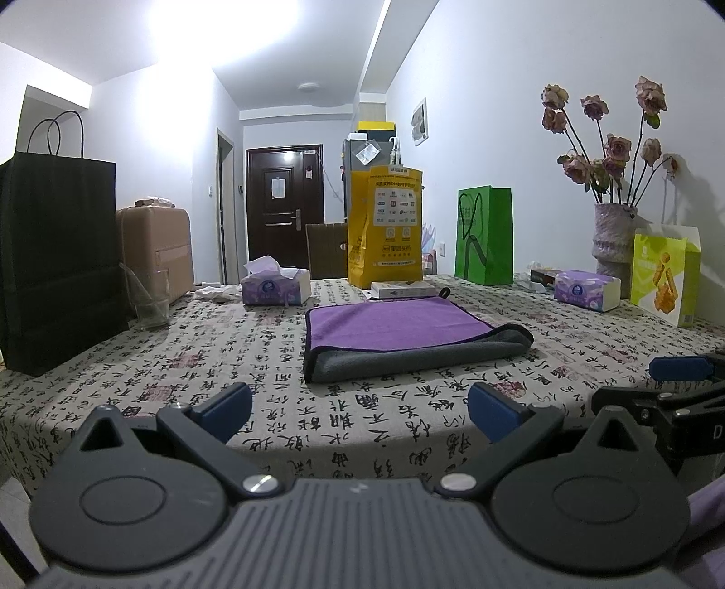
**What is the depth value of the surface at (305, 48)?**
Its depth is about 262.3 centimetres.

**What is the Euclidean distance between the surface at (436, 449) and the small box located at (403, 289)?**
Straight line: 49.8 centimetres.

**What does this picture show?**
It shows a robot-style gripper's view of a cloth-covered table holding bags, tissue boxes, a vase of flowers and a purple mat in a home-like room.

**Would you say the point located at (407, 337) lies more than 80 centimetres from where the camera is?**
No

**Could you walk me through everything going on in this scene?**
A table covered with a dark-patterned pale cloth stands in a white-walled room, with a purple and grey cloth or mat lying in the middle. Around it are bags in black, yellow and green, tissue boxes, a clear cup, and a vase of dried-looking pink flowers. A dark door is in the background, and black gripper parts with blue pads fill the foreground.

**Distance, the yellow bag located at (385, 227) to the point located at (407, 337)?**
40.3 centimetres

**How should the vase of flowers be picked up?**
Gently by the vase, keeping it upright.

